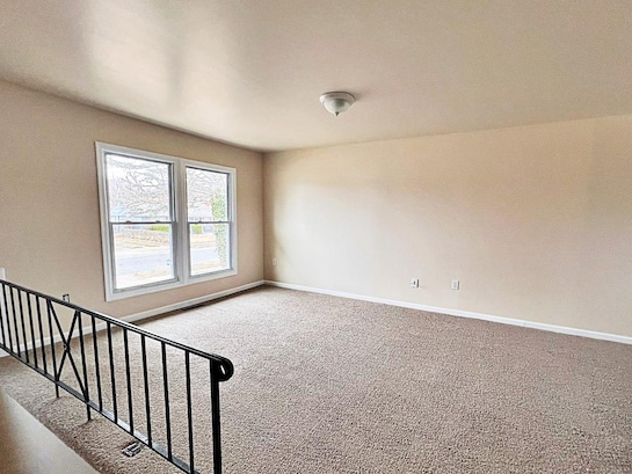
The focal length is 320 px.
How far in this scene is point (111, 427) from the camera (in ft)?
6.27

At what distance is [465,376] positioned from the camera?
2.45 metres

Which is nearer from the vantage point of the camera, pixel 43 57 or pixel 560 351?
pixel 43 57

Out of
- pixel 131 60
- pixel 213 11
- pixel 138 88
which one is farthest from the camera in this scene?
pixel 138 88

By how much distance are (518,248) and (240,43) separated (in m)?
3.48

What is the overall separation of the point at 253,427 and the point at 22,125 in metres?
3.17

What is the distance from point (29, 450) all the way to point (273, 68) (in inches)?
129

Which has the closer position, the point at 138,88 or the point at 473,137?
the point at 138,88

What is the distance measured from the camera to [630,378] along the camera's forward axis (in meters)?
2.35

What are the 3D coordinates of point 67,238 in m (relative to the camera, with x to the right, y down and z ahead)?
(-2.39, 0.02, 3.24)

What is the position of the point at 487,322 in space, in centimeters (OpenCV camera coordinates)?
(210, 105, 366)

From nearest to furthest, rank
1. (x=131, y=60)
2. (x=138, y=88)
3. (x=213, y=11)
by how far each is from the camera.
1. (x=213, y=11)
2. (x=131, y=60)
3. (x=138, y=88)

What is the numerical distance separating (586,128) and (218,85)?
11.9 ft

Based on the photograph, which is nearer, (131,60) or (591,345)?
(131,60)

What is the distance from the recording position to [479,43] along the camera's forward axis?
75.0 inches

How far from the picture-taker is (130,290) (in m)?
3.78

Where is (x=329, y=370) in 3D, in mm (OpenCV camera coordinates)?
(129, 1126, 2612)

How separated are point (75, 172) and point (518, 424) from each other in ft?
14.0

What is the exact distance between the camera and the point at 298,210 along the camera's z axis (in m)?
5.27

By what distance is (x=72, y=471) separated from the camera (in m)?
2.02

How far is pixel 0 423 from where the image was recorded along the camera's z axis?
105 inches

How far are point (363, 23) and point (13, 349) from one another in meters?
3.69

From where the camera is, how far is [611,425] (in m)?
1.82
